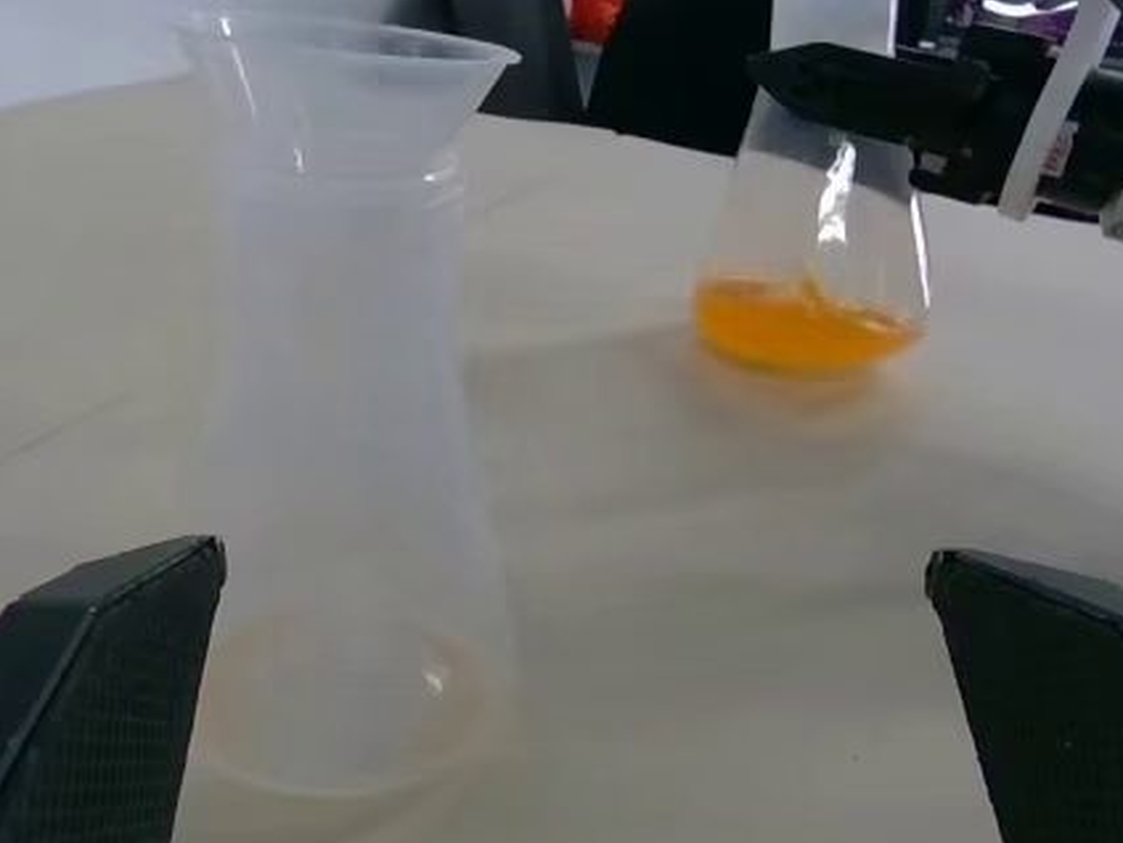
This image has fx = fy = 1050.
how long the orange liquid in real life 8.0 cm
